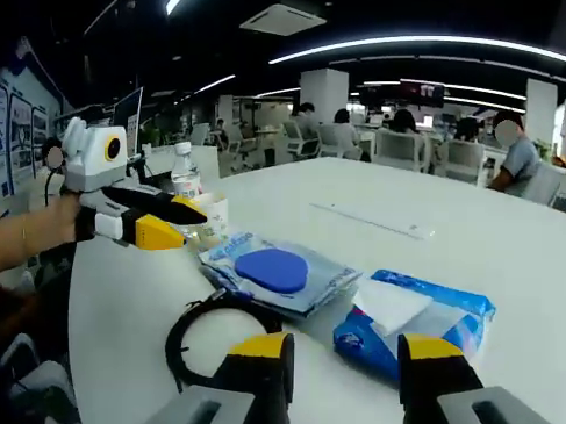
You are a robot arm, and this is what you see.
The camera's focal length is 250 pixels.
Input: What's farther from the viewpoint: the surface at <370, 271> or the surface at <449, 79>? Answer in JSON.
Output: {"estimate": "surface at <449, 79>"}
Input: From the surface at <449, 79>, how far is the surface at <355, 155> in cm? A rough figure will do. Answer in JSON.
Output: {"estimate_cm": 321}
Input: Guess how far the surface at <215, 289> is from the lens. I need it in cm. A rough figure will do. Answer in JSON.
Output: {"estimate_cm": 31}
Input: What depth would a depth sensor at the camera report for the surface at <461, 361> in cm? A rough figure will do. Answer in JSON.
Output: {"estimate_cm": 6}
Input: delta depth the surface at <355, 155> vs the surface at <441, 417> in cm? A rough figure will do. Answer in JSON.
Output: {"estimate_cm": 288}
